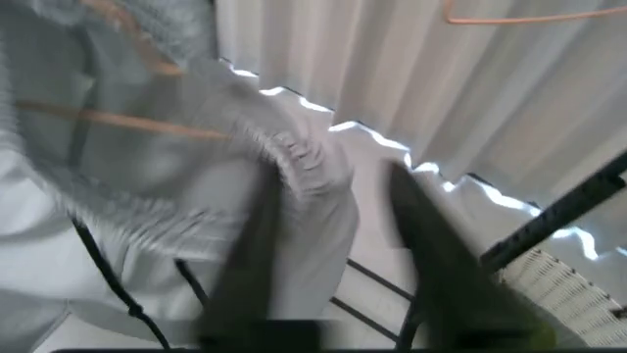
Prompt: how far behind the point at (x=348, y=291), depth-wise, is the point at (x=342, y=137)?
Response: Roughly 0.44 m.

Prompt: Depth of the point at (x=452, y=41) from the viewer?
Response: The depth is 1.07 m.

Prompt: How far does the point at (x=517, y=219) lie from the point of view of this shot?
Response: 1.33 m from the camera.

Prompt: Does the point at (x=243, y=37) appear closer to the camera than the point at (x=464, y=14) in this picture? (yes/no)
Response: No

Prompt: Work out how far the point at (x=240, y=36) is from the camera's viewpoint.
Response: Looks like 1.51 m.

